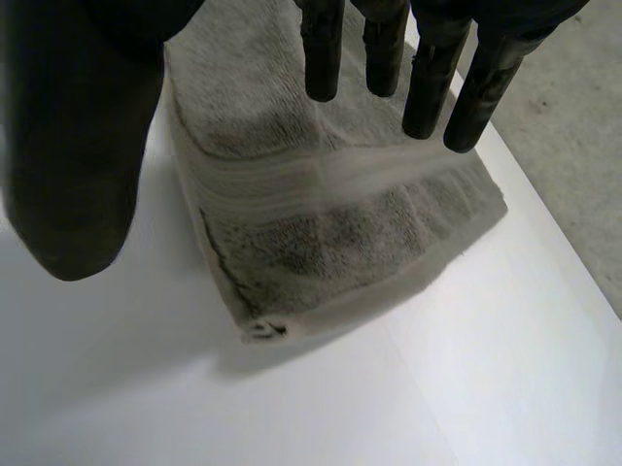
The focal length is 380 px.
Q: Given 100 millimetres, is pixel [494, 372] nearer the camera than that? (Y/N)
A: N
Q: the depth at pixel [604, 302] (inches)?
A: Close to 22.5 inches.
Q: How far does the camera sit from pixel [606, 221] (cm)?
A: The camera is 57.2 centimetres from pixel [606, 221].
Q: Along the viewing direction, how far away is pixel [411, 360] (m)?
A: Looks like 0.205 metres.
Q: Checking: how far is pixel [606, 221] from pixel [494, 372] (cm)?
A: I'd say 47.2 centimetres.
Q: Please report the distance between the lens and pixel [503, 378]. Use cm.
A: Pixel [503, 378] sits about 25.5 centimetres away.
